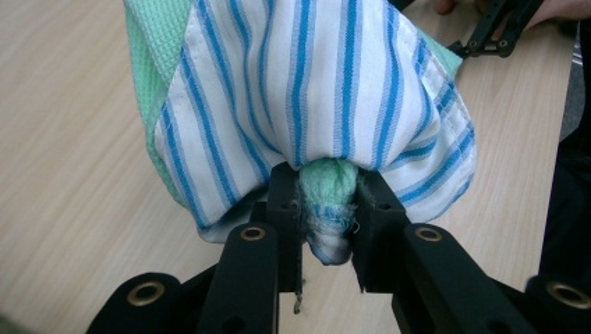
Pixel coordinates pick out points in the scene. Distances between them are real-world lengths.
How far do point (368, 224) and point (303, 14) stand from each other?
0.191 feet

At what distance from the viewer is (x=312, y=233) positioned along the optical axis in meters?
0.089

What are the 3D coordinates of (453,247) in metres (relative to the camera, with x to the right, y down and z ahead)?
(0.035, 0.018, 0.066)

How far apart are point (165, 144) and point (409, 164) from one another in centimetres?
7.9

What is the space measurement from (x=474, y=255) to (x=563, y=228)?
0.190 meters

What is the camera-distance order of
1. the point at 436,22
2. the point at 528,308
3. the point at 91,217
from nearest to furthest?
the point at 528,308 → the point at 91,217 → the point at 436,22

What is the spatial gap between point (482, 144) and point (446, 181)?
0.715 ft

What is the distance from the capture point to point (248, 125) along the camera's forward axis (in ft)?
0.315

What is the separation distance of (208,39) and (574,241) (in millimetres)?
436

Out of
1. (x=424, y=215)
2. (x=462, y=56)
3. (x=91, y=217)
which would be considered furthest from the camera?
(x=462, y=56)

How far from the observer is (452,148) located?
0.098 m

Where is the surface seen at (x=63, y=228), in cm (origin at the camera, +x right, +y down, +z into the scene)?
(-18.7, 5.0, 24.1)

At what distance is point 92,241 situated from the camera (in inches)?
9.39

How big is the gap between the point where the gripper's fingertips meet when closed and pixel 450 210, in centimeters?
18.9

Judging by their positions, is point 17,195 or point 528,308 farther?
point 17,195

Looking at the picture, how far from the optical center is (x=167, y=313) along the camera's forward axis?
0.052m

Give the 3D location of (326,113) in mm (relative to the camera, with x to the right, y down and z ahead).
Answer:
(8, -15, 82)

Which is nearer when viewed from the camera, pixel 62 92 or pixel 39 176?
pixel 39 176

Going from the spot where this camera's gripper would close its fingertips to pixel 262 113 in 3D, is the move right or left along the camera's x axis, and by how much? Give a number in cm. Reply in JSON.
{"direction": "left", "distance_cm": 1.9}

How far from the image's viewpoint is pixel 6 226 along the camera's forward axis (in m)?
0.241

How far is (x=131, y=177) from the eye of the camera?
0.257m

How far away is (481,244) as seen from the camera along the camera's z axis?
0.247m

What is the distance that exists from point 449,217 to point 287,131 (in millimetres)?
219

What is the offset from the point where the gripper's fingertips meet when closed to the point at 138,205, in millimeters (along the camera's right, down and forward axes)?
(-139, 24, 135)

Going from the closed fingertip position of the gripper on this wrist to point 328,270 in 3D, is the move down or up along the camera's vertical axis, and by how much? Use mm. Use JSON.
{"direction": "down", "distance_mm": 74}

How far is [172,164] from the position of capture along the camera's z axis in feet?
0.312
